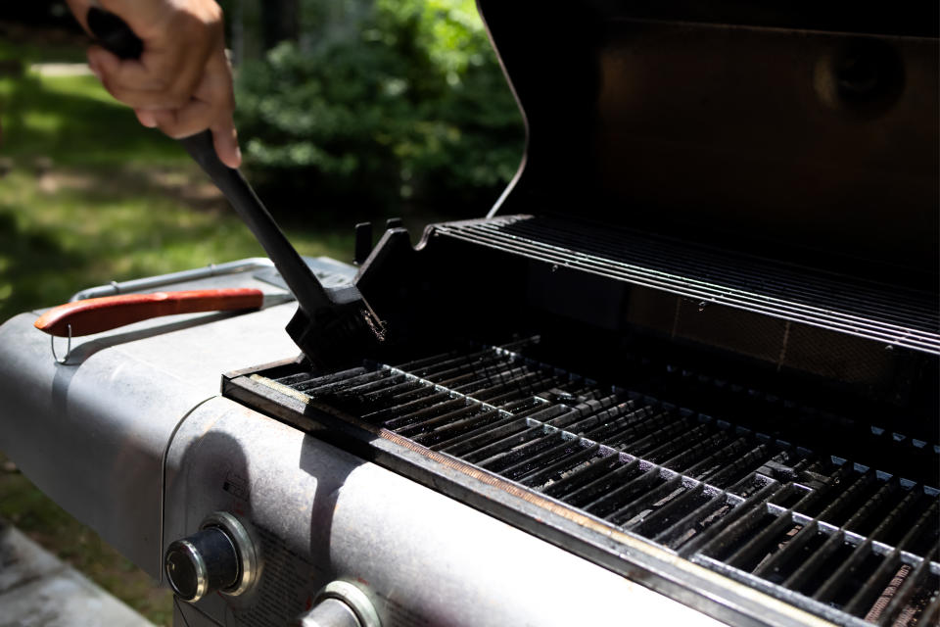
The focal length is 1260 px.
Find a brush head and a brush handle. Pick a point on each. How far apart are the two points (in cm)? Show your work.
Brush head: at (338, 329), depth ≈ 107.2 cm
Brush handle: at (225, 177), depth ≈ 89.4 cm
Difference in the image plane ≈ 12.6 cm
Depth difference = 107.2 − 89.4 = 17.8 cm
Total distance = √(difference in the image plane² + depth difference²) = √(12.6² + 17.8²) = 21.8 cm
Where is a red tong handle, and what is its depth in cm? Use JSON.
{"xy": [142, 310], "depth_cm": 124.5}
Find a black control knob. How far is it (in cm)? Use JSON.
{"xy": [211, 559], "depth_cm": 95.4}
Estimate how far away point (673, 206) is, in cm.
135.0
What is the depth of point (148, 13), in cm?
76.4
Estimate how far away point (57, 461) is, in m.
1.146
